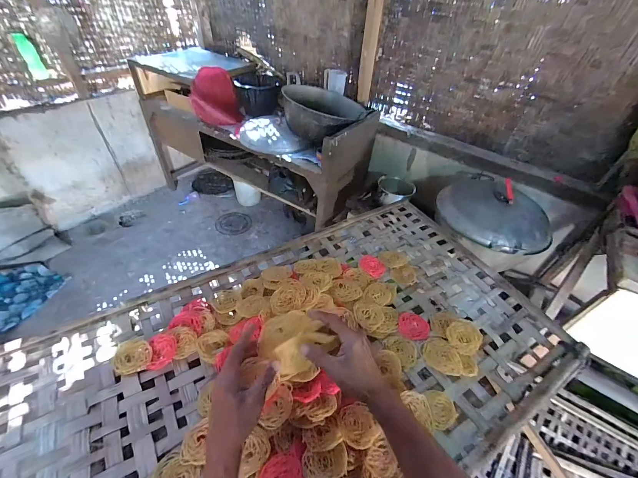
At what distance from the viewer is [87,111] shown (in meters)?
1.66

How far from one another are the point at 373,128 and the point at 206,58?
115.1cm

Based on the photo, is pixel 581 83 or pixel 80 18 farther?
pixel 80 18

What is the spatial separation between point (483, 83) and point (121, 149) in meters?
2.13

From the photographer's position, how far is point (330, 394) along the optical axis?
1.639 ft

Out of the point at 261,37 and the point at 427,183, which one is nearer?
the point at 427,183

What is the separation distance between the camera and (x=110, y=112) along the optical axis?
1744mm

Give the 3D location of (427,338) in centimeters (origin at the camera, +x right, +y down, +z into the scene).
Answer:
(23.3, 21.4, 61.9)

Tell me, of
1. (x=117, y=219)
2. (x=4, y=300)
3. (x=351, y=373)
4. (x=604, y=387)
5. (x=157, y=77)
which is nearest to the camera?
(x=351, y=373)

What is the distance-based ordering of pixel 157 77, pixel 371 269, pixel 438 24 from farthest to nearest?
pixel 157 77
pixel 438 24
pixel 371 269

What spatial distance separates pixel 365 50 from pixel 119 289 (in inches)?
71.99

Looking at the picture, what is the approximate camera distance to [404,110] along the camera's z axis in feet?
5.24

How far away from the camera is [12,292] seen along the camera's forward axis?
1.47 metres

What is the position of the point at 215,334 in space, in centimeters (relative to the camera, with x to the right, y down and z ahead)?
(-21.5, 19.7, 59.6)

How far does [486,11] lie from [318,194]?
100.8cm

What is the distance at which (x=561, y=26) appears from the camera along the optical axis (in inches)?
41.59

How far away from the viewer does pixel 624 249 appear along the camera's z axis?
0.82 m

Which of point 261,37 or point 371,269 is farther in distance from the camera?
point 261,37

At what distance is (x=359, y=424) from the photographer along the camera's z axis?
18.79 inches

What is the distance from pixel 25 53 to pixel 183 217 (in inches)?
43.26

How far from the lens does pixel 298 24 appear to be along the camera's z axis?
161.4 centimetres

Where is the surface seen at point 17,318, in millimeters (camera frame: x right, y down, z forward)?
(-1479, 391, 1412)

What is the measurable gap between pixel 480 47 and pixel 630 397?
143.0 centimetres
